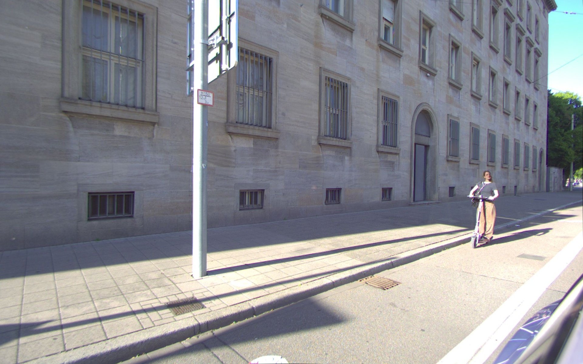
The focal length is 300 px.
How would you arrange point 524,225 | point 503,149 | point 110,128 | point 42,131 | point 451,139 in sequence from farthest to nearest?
point 503,149, point 451,139, point 524,225, point 110,128, point 42,131

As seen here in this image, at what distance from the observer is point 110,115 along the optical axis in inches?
233

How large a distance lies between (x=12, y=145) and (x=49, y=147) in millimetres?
484

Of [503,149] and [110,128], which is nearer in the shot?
[110,128]

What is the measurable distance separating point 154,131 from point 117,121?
714 mm

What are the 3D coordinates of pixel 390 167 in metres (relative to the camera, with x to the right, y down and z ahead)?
(4.34, -0.46, 12.65)

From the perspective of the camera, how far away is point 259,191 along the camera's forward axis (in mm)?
8589

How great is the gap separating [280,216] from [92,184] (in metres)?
4.74

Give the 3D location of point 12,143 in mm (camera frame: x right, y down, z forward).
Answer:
(-4600, -570, 5048)

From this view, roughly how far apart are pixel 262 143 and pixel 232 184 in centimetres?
144

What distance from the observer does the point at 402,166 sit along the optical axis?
43.2 ft

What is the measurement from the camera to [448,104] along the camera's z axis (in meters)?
16.2

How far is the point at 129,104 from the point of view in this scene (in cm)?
626

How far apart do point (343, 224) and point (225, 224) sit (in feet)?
10.5

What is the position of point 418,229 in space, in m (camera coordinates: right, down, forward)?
(3.52, 1.31, 8.11)

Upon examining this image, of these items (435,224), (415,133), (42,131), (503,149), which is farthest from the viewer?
(503,149)

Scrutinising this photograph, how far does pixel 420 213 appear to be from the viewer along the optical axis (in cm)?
1093

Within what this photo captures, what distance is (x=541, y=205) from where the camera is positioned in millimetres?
16143

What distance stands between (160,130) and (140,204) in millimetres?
1588

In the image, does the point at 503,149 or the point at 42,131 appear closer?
the point at 42,131

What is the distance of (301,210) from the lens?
9319 millimetres

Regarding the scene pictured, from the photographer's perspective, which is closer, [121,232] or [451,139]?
[121,232]

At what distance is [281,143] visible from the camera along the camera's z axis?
8.79m
